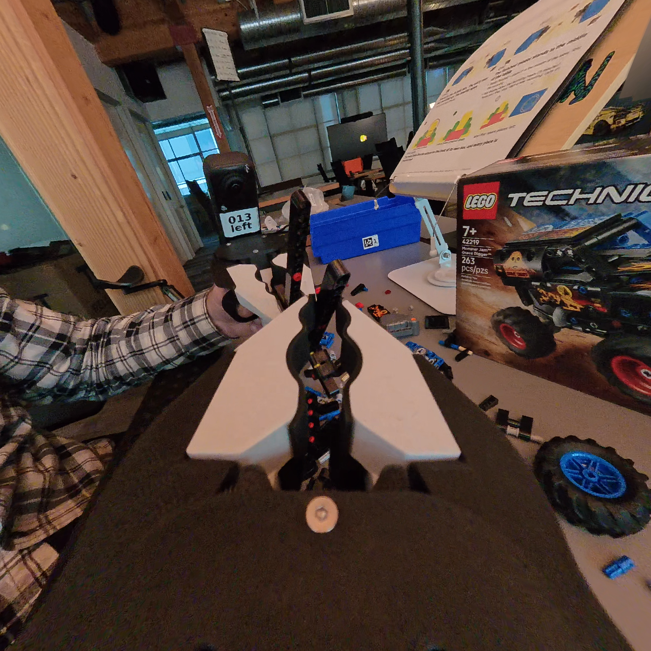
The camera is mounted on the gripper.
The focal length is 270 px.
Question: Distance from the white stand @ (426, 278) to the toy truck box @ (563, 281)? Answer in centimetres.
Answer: around 30.6 centimeters

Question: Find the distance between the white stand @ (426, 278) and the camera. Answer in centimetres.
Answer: around 52.0 centimeters

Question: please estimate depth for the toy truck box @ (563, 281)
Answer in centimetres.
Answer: around 22.0 centimeters

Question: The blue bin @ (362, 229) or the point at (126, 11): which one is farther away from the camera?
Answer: the point at (126, 11)

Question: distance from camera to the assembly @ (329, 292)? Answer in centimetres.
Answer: around 12.6 centimeters

